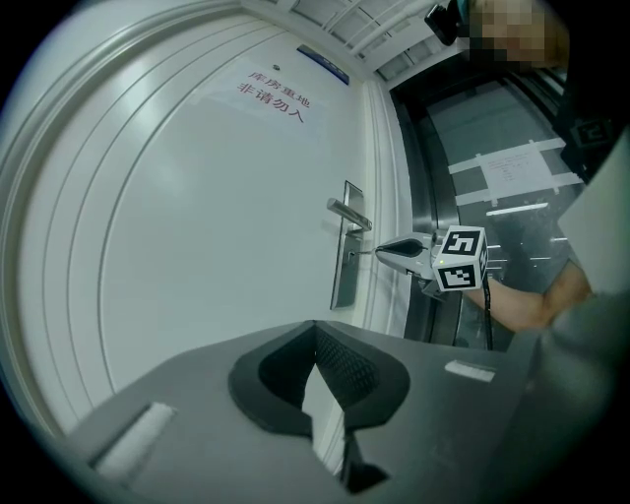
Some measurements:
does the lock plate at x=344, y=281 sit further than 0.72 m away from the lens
nope
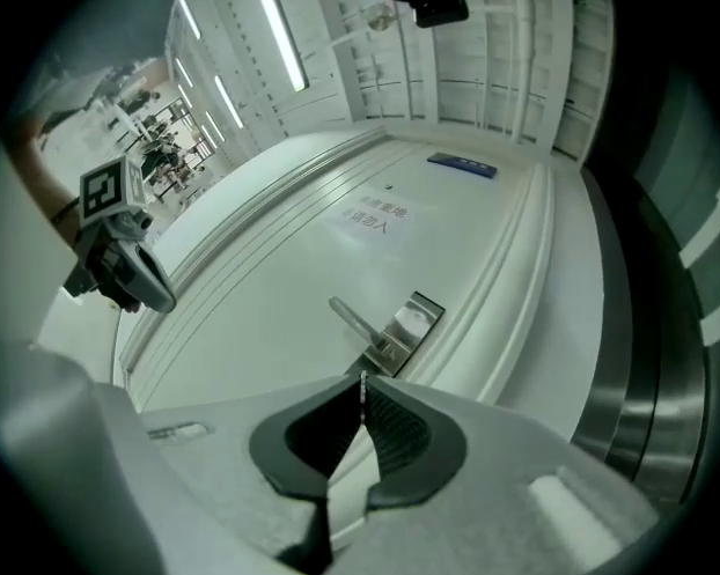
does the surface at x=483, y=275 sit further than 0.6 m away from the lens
nope
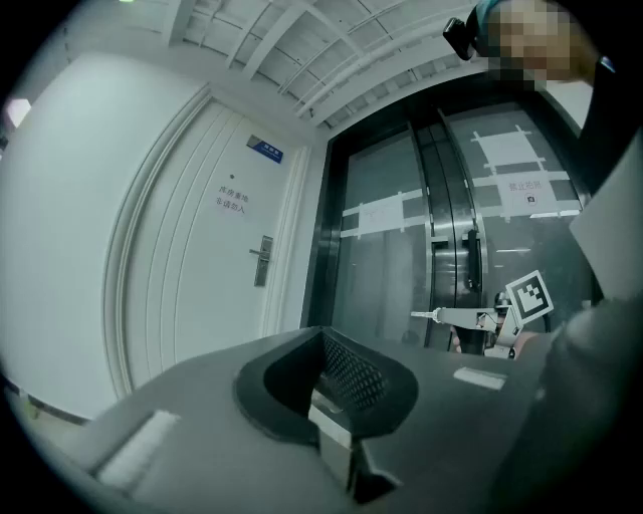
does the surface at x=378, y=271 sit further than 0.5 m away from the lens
yep
